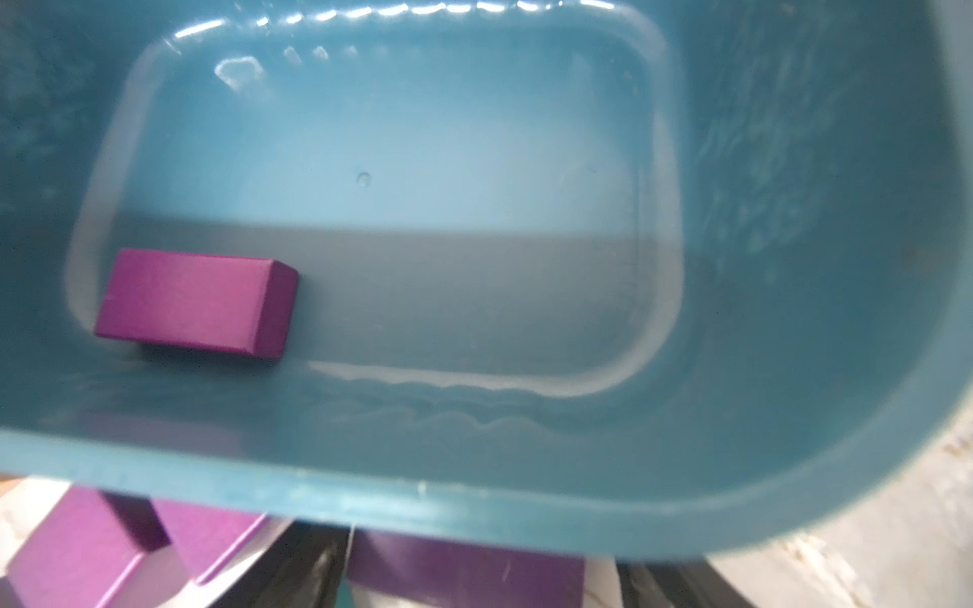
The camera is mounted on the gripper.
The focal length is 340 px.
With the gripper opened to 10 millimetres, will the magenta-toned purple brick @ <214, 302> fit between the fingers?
No.
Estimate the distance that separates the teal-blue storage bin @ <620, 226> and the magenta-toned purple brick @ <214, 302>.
132 millimetres.
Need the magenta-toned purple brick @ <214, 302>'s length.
60 millimetres.
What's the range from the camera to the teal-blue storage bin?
114 millimetres.
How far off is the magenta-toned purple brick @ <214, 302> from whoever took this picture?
108 millimetres.
